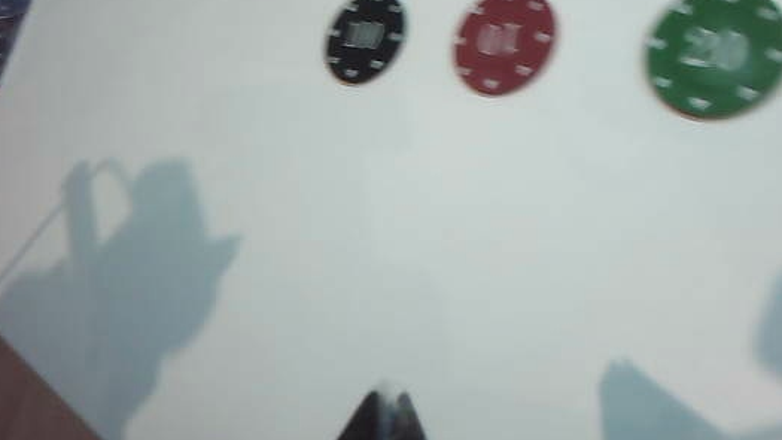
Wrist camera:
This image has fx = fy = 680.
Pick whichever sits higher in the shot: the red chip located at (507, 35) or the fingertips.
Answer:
the red chip located at (507, 35)
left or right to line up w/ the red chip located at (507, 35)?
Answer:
right
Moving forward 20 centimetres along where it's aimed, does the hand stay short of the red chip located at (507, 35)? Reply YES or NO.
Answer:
NO
